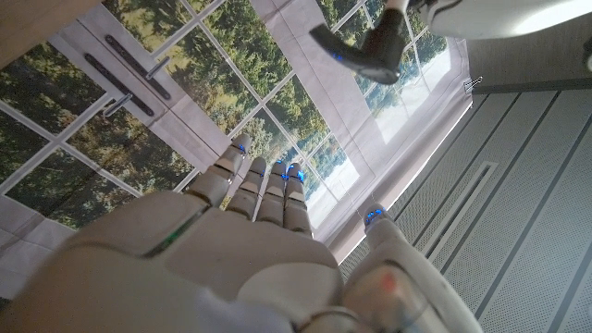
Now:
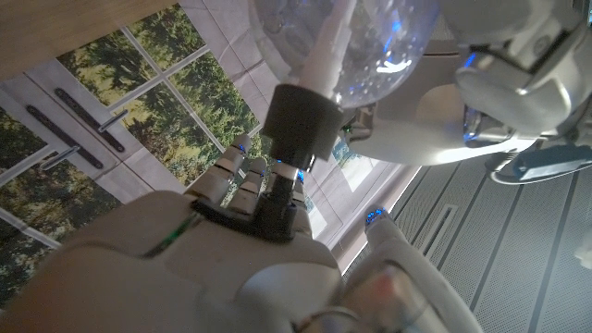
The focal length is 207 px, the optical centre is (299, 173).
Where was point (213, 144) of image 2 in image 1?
[248, 92]
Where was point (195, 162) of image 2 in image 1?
[233, 110]
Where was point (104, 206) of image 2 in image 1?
[159, 152]
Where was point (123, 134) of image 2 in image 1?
[168, 81]
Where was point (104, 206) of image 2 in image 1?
[158, 152]
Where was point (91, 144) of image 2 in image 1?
[141, 92]
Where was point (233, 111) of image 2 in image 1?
[266, 56]
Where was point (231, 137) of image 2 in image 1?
[265, 84]
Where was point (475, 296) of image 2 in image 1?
[512, 252]
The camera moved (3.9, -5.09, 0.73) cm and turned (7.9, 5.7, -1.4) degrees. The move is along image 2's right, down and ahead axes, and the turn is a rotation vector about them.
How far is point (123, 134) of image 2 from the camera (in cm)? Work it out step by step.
Same point in image 1: (168, 81)
Lens distortion: small, but non-square pixels can throw off triangulation
Estimated depth ≈ 40.7 cm
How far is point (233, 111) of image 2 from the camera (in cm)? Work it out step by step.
Same point in image 1: (266, 56)
Lens distortion: small, but non-square pixels can throw off triangulation
Estimated depth ≈ 51.8 cm
